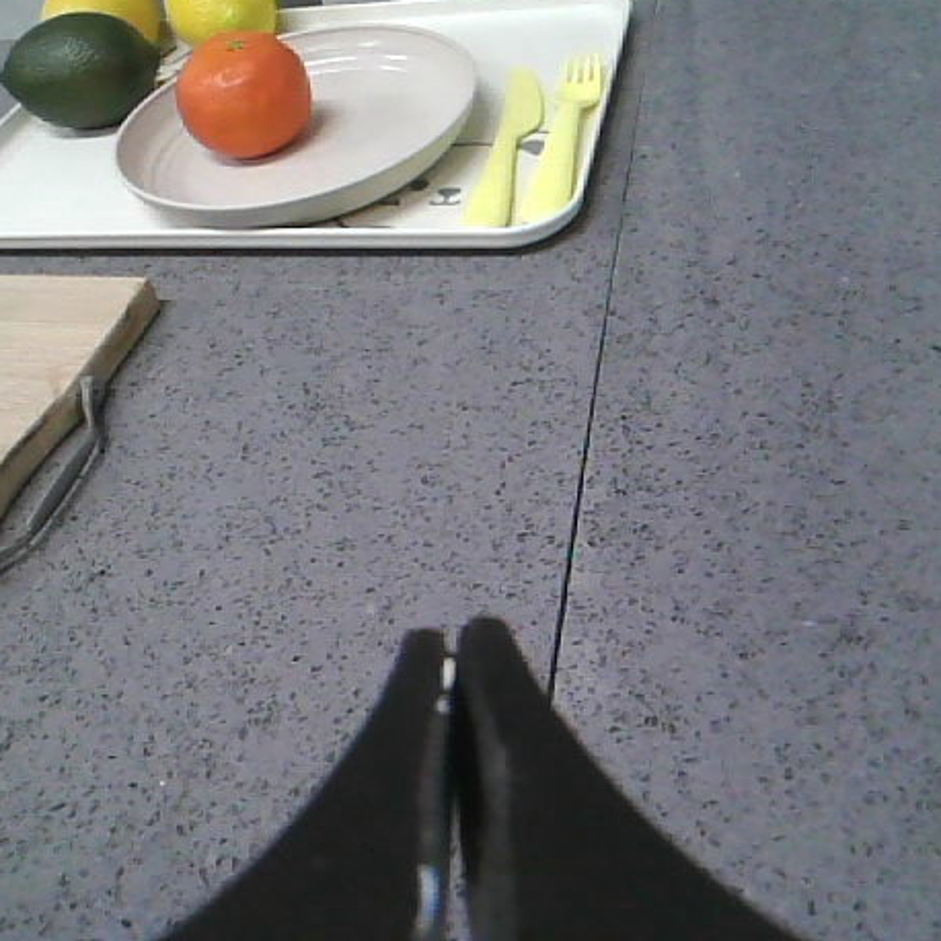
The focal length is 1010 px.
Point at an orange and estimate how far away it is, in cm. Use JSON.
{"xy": [243, 83], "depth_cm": 52.1}
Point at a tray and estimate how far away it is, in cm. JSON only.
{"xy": [33, 185], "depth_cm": 58.5}
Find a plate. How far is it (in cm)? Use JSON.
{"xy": [389, 87], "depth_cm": 60.6}
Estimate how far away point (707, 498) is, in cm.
34.3
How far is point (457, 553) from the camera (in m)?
0.34
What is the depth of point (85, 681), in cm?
33.0
